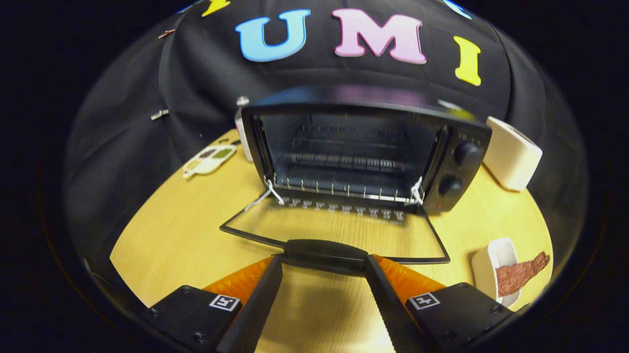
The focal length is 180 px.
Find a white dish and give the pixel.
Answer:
[488, 264]

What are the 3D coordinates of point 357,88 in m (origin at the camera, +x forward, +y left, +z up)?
(0.284, -0.075, 0.186)

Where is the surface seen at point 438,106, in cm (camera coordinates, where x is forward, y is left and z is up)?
(18.2, -16.5, 11.2)

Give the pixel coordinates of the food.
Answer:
[520,272]

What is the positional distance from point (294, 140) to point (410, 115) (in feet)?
0.802

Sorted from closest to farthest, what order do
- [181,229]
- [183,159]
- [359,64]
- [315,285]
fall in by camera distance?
[315,285]
[181,229]
[359,64]
[183,159]

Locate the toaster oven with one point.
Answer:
(364,152)

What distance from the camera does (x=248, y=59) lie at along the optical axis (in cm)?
55.6

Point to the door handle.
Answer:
[326,252]

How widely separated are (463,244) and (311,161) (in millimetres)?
333

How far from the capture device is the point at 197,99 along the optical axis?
0.626 m

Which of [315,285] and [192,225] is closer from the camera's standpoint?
[315,285]

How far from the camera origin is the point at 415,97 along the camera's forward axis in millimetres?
232

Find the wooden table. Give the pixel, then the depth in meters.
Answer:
(186, 223), 0.284 meters

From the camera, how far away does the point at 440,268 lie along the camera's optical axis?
0.171 m

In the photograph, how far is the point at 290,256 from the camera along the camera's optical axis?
0.157m

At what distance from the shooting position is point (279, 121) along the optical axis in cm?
28.0

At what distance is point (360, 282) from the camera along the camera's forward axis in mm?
181

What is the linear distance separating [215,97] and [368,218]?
80.5cm

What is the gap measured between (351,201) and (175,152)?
851mm

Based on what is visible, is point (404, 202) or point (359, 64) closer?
point (404, 202)

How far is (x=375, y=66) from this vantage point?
0.529 metres
